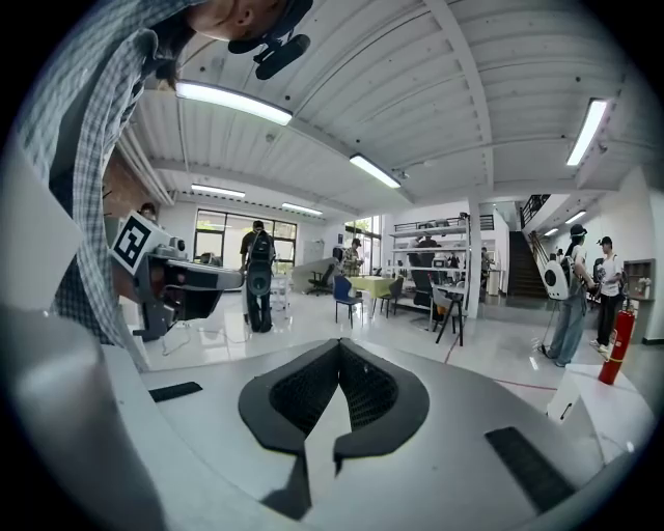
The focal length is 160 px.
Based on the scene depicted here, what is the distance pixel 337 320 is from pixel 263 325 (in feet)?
4.235

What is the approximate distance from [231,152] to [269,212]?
9.936 ft

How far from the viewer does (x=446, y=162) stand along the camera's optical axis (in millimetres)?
2132

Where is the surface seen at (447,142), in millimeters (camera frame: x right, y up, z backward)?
(1625, 1826, -1689)

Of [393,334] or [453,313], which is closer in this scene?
[453,313]

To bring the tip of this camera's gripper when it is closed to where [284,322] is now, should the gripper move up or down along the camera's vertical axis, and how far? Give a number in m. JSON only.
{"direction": "down", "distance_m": 0.948}

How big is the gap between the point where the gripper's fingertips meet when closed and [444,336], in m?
2.676

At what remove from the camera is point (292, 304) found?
380.3cm

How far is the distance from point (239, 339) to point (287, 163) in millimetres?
3087

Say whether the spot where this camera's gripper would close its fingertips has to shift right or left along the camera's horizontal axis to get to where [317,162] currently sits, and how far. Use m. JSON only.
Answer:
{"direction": "left", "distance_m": 0.366}

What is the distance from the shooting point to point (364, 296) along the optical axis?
452.2 cm

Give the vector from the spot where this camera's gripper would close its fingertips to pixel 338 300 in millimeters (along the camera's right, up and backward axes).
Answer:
(17, -534, -2494)

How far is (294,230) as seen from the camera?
5909 millimetres

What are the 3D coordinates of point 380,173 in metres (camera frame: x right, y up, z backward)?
(0.678, 1.482, -2.282)

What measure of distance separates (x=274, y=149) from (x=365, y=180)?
1954mm

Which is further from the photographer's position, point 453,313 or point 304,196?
point 304,196

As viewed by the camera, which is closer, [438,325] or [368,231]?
[438,325]

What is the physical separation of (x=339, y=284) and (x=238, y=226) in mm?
4359

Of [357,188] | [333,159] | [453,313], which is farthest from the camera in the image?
[357,188]

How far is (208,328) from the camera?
1.942m

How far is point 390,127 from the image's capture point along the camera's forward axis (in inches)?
64.79

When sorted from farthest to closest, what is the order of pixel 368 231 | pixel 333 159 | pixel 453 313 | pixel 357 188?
pixel 368 231, pixel 357 188, pixel 333 159, pixel 453 313

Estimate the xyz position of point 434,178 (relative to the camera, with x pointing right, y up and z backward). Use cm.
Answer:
(199.4, 180.1, -272.8)

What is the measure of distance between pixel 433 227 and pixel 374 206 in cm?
211.3

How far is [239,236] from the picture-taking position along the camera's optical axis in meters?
4.832

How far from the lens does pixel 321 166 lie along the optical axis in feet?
8.964

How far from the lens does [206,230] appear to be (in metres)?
4.179
